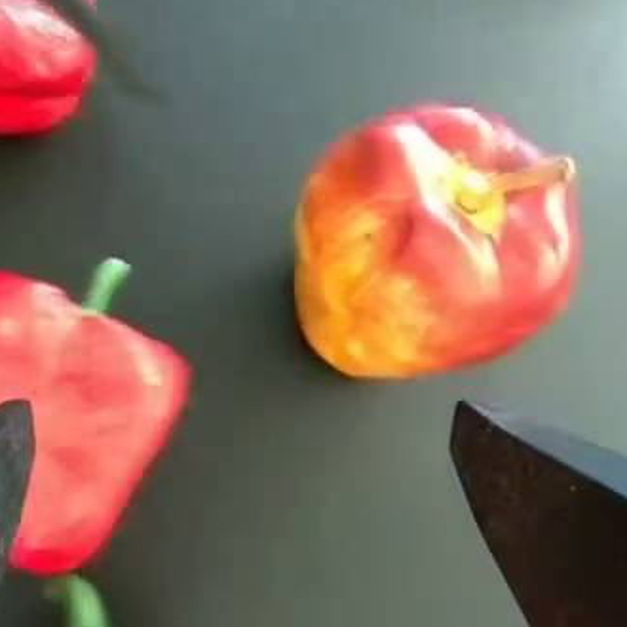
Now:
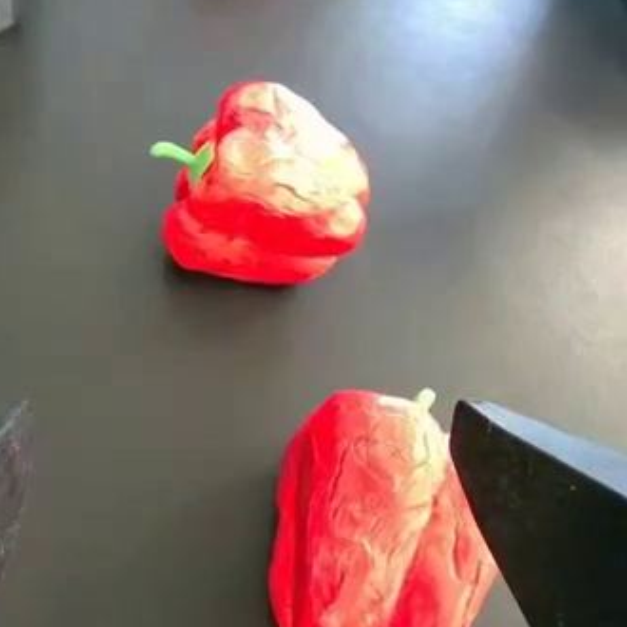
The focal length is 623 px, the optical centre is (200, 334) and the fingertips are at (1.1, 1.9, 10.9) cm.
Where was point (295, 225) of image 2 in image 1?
out of view
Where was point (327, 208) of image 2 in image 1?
[29, 42]
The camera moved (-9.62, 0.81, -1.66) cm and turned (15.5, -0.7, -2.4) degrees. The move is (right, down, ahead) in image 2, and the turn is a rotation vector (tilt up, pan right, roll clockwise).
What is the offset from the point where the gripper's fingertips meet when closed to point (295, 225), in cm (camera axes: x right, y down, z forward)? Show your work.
In image 1: out of view, so can't triangulate
Estimated depth: about 22.9 cm
Right of the camera = (x - centre x) * depth / focal length = (295 - 200) * 22.9 / 623 = 3.5 cm
Down from the camera = (y - centre y) * depth / focal length = (225 - 334) * 22.9 / 623 = -4.0 cm
Offset = (right, down, depth) - fingertips = (3.5, -4.0, 22.9) - (1.1, 1.9, 10.9) = (2.4, -5.9, 12.0) cm
Between the fingers? no
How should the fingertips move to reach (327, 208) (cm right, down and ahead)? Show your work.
In image 1: (29, 42)
Lens distortion: small
Without the rotation = (29, 42) rotated by (-15.5, 0.7, 2.4) degrees = (59, 223)
Disparity in x = 59 - 327 = -268 px
Pixels from centre = 59 - 200 = -141 px
Depth = (focal length * move right - pixels from centre * move ahead) / disparity = (623 * (-9.62) - (-141) * (-1.66)) / (-268) = (-5993.26 - 234.06) / (-268) = -6227.32 / (-268) = 23.2 cm
Right of the camera = (x - centre x) * depth / focal length = (327 - 200) * 23.2 / 623 = 4.7 cm
Down from the camera = (y - centre y) * depth / focal length = (208 - 334) * 23.2 / 623 = -4.7 cm
Offset = (right, down, depth) - fingertips = (4.7, -4.7, 23.2) - (1.1, 1.9, 10.9) = (3.6, -6.6, 12.3) cm
Between the fingers? no
